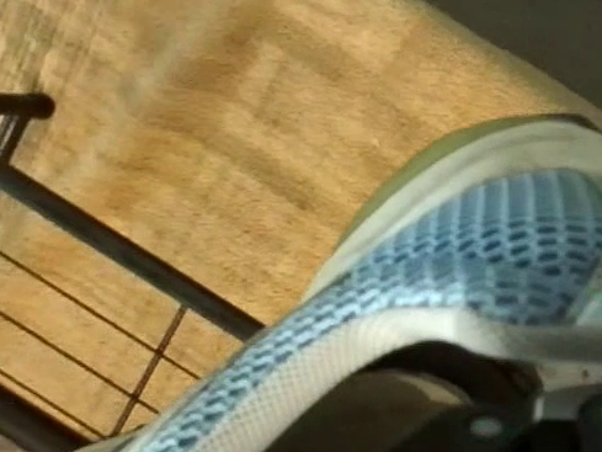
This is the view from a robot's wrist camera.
Input: please estimate depth for the point at column 545, row 345
Output: The depth is 0.134 m.
Input: In terms of depth, which comes first from the camera: the point at column 563, row 37 or the point at column 486, row 386?
Output: The point at column 486, row 386 is the nearer one.
Input: Tell me the distance between the point at column 517, row 326 and the point at column 486, row 386.
Output: It's about 0.021 m.
